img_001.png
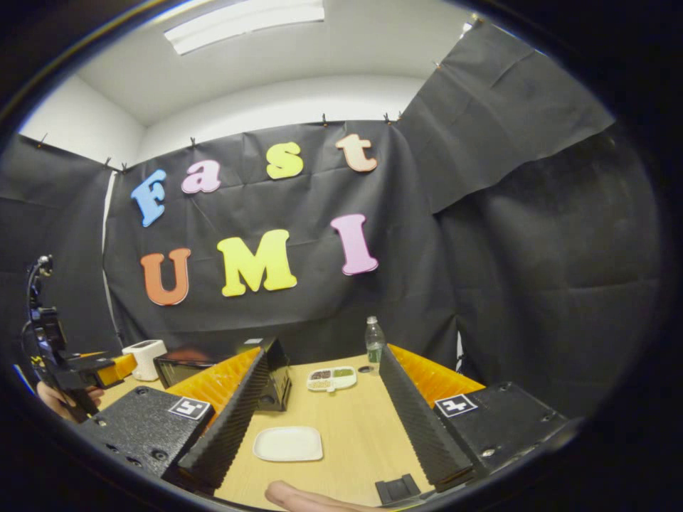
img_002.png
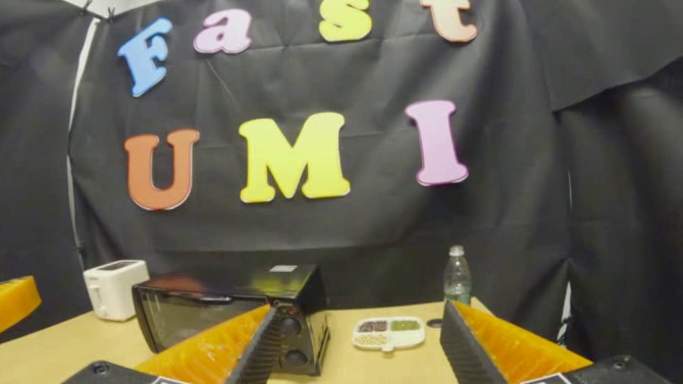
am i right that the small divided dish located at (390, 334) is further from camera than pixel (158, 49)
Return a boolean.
false
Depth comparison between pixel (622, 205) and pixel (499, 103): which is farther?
pixel (499, 103)
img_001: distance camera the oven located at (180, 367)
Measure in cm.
41.0 cm
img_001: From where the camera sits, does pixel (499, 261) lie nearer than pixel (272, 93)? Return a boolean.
true
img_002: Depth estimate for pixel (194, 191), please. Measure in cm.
105.8 cm
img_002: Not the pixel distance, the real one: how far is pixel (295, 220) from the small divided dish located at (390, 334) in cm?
51.7 cm
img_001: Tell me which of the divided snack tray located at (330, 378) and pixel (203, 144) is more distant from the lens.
pixel (203, 144)
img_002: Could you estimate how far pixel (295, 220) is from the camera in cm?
101.9 cm
